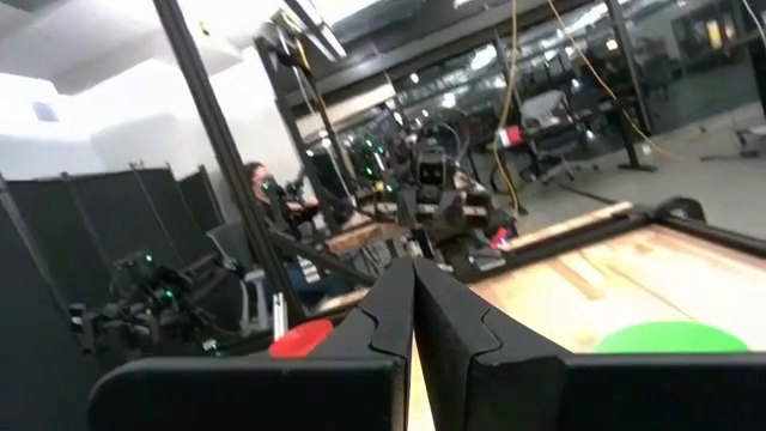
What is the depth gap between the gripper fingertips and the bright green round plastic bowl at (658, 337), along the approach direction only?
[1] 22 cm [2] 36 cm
[1]
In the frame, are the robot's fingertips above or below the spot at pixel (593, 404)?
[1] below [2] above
[2]
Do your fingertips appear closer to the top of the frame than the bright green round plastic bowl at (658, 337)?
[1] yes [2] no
[1]
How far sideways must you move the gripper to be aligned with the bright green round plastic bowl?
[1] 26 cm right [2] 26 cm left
[1]
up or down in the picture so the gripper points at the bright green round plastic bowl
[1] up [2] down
[2]
